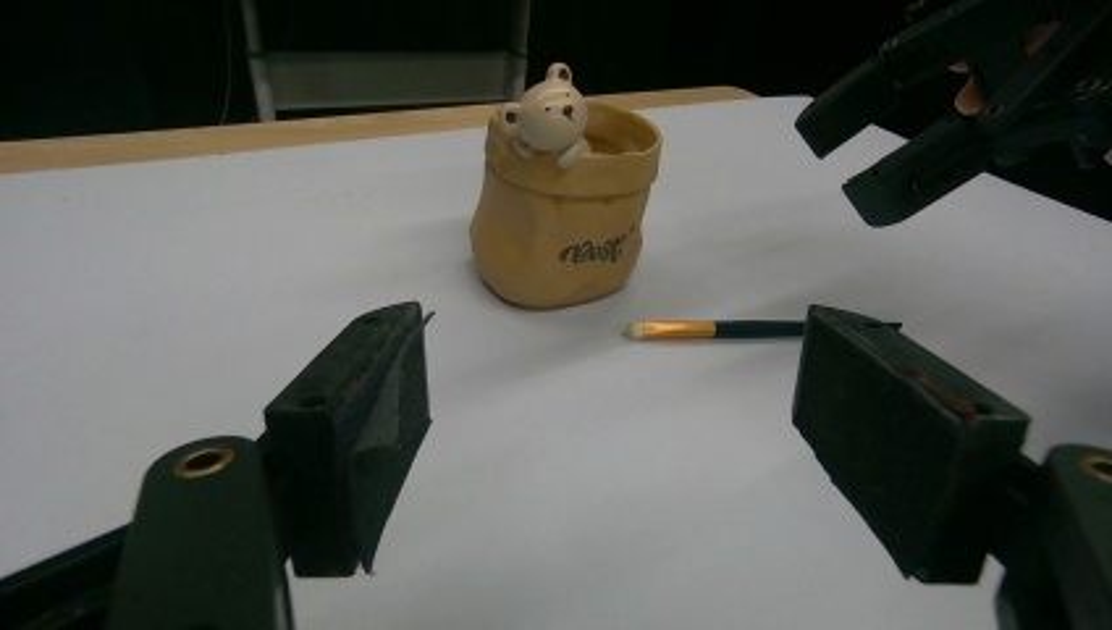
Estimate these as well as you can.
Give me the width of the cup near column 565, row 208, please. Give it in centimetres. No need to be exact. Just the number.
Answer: 7
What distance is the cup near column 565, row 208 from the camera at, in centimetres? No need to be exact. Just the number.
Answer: 24
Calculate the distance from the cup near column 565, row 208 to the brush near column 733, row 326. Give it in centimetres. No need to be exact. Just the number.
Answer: 10
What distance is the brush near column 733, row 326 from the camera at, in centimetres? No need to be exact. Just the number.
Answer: 27
